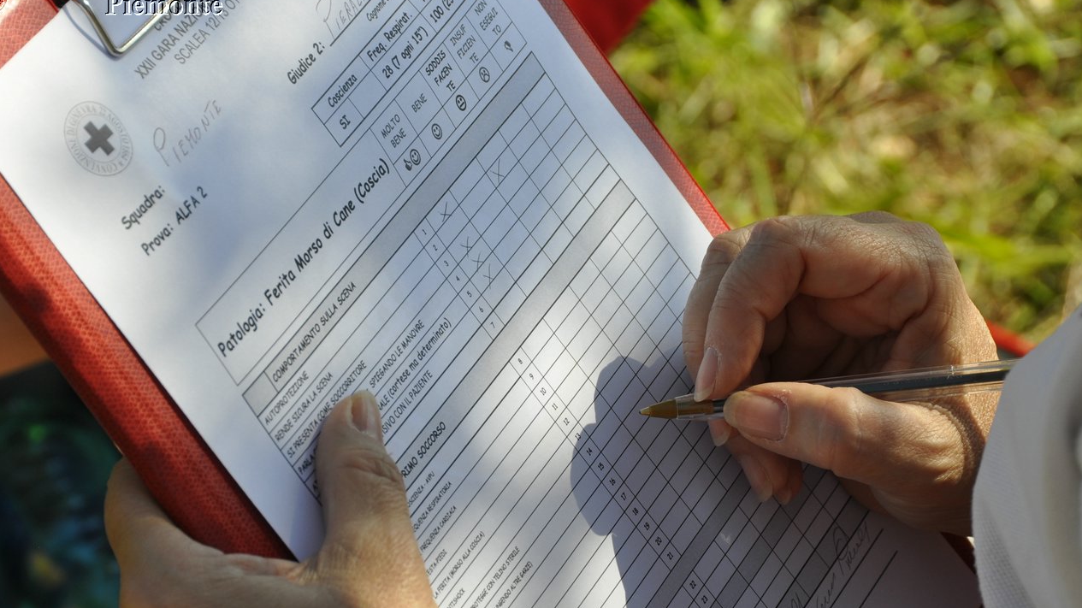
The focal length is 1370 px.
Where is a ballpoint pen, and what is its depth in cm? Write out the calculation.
Pixel: (866, 384)
Opposite edges: (639, 411), (1011, 368)
Apparent size = √((1011 − 639)² + (411 − 368)²) = 374 px
Physical size ≈ 12.8 cm
Depth = focal length × physical size ÷ apparent size = 1370 × 12.8 ÷ 374 = 46.9 cm
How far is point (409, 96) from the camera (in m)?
0.441
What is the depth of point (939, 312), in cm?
50.2
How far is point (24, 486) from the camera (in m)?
0.656
